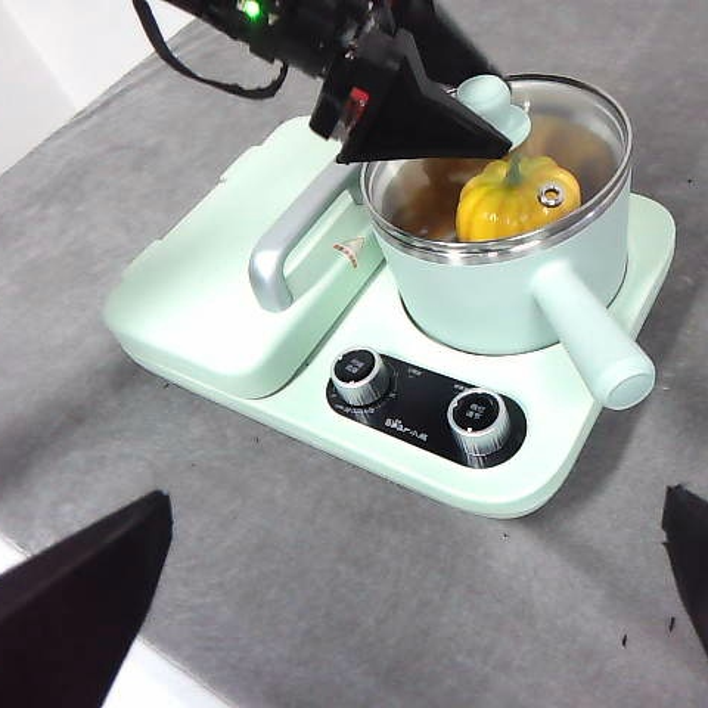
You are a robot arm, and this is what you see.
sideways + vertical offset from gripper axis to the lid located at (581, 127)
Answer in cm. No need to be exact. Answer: 10 centimetres right / 5 centimetres up
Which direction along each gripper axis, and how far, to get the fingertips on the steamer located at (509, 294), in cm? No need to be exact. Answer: 5 centimetres right / 3 centimetres down / 25 centimetres forward
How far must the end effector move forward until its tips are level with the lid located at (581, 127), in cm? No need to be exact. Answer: 31 centimetres
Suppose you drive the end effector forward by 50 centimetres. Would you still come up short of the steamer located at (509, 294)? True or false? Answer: False
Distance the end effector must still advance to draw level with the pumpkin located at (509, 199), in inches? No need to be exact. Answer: 12 inches
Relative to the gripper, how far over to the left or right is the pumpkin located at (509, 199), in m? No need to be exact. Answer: 0.06 metres right
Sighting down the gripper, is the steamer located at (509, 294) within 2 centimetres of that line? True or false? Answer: False
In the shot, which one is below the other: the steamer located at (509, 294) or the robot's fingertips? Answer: The robot's fingertips
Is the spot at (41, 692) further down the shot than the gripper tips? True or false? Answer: True
